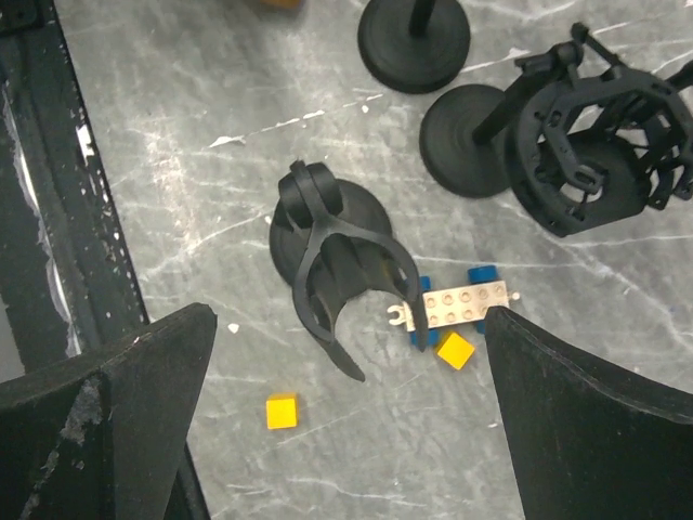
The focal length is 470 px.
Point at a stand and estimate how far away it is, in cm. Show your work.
Location: (414, 31)
Endpoints: (358, 47), (469, 47)
Apparent size = 469 - 358 = 111 px
Real size ~ 10.7 cm
Depth = focal length * real size / apparent size = 470 * 10.7 / 111 = 45.3 cm
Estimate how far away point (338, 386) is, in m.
0.444
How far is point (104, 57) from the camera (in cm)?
44.7
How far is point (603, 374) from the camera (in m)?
0.090
